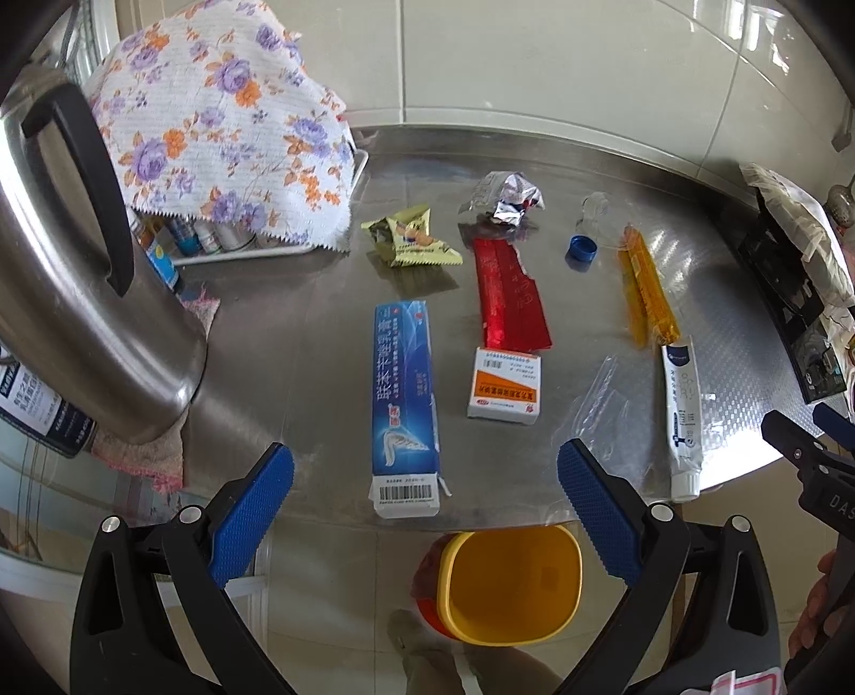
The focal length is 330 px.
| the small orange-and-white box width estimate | 5.1 cm |
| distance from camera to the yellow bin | 53.2 cm |
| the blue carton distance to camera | 20.0 cm |
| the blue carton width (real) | 4.2 cm |
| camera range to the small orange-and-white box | 23.3 cm |
